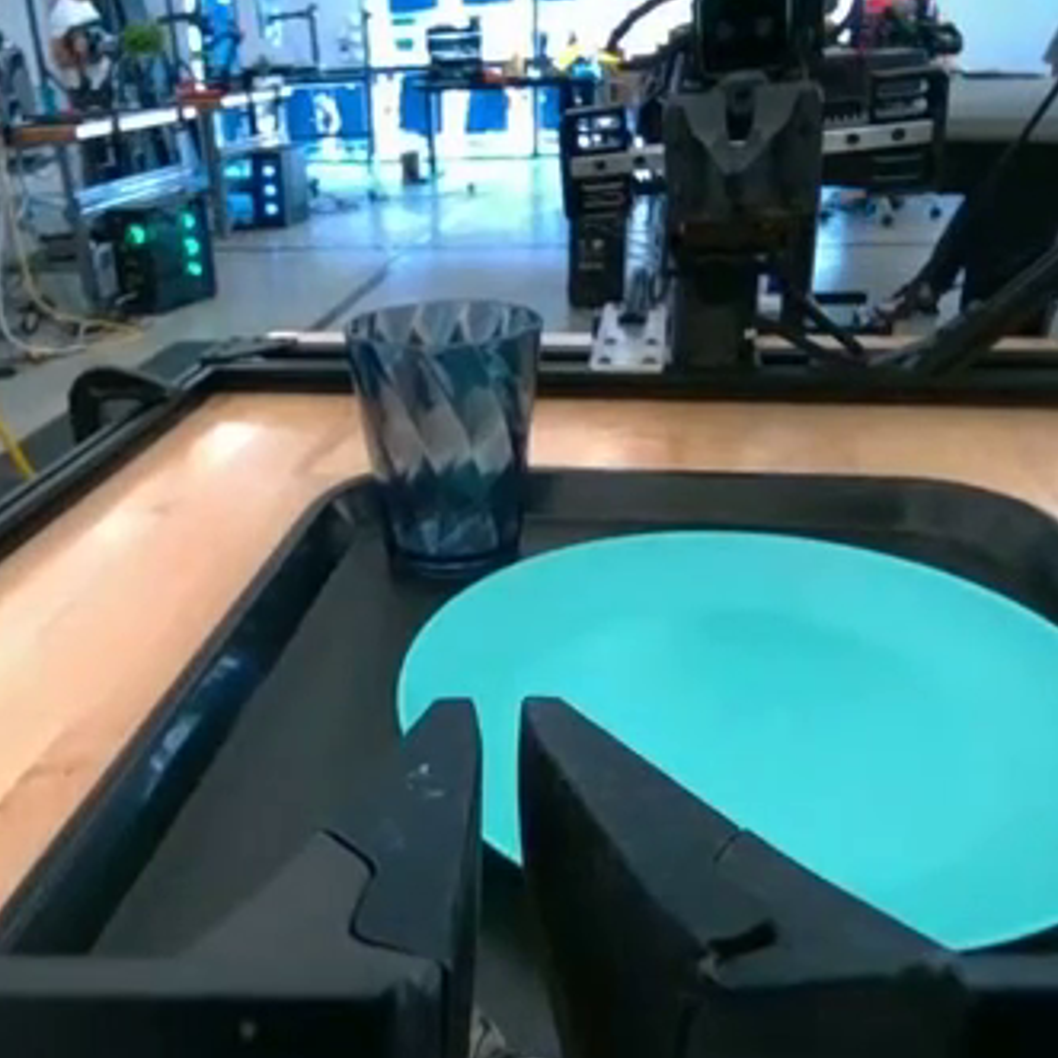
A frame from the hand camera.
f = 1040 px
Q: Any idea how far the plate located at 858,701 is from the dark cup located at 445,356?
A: Roughly 22.0cm.
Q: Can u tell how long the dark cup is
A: Roughly 13.7cm.
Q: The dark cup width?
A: Roughly 7.3cm.
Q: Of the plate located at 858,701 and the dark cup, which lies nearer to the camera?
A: The plate.
